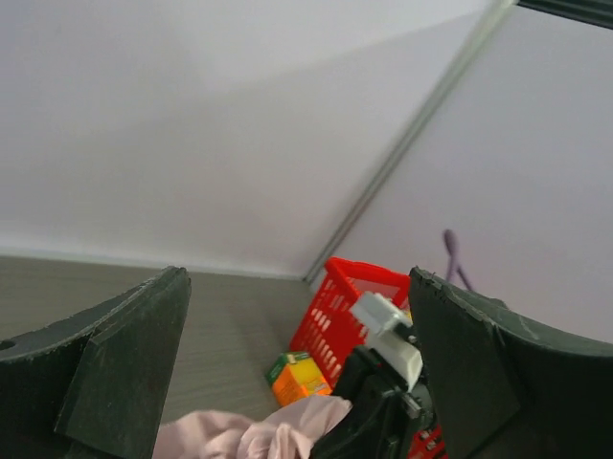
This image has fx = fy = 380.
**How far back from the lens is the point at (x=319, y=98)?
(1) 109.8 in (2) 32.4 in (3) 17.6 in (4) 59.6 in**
(2)

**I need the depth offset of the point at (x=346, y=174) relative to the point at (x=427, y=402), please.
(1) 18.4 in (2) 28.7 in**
(2)

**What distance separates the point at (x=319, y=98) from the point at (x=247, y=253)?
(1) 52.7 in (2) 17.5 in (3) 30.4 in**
(2)

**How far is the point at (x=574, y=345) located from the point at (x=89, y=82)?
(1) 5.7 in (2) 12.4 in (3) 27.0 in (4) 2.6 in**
(3)

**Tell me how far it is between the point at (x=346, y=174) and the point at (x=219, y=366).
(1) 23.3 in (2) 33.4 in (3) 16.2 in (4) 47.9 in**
(1)

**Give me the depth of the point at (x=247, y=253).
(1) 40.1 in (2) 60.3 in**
(1)

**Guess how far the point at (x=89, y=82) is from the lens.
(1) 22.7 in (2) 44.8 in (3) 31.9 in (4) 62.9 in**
(1)

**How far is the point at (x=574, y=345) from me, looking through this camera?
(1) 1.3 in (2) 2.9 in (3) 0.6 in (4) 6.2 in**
(2)

